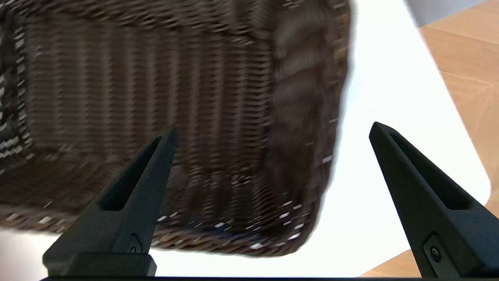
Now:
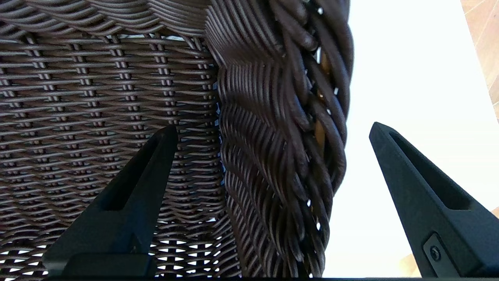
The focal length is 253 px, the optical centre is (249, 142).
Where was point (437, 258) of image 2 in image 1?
on the gripper
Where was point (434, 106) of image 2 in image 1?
[419, 123]
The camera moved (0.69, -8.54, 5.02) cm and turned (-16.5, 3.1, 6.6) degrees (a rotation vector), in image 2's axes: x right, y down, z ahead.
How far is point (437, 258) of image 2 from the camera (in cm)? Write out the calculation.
Match in image 1: it moves with the camera, so can't triangulate
Depth by eye: about 7.9 cm
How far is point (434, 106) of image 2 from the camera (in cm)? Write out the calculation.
Match in image 1: (419, 123)
Lens distortion: small
Without the rotation = (419, 123) rotated by (16.5, -3.1, -6.6) degrees = (404, 28)
Disparity in y = 28 - 106 = -78 px
Pixels from centre = 28 - 142 = -114 px
Depth = (focal length * move down - pixels from centre * move ahead) / disparity = (253 * (-8.54) - (-114) * 5.02) / (-78) = (-2160.62 - (-572.28)) / (-78) = -1588.34 / (-78) = 20.4 cm
